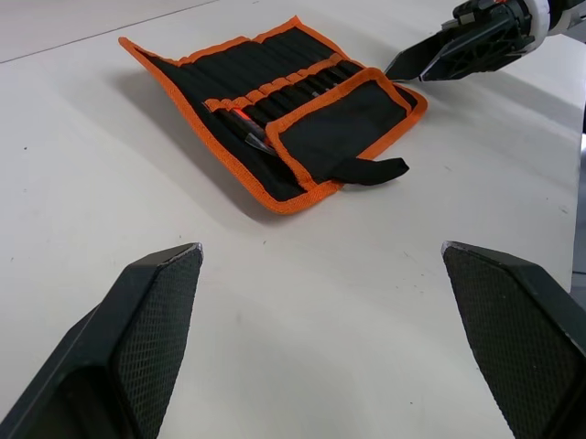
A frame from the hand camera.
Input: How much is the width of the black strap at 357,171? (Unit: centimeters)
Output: 1.5 cm
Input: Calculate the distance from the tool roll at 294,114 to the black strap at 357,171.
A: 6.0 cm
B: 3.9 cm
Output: A: 6.0 cm
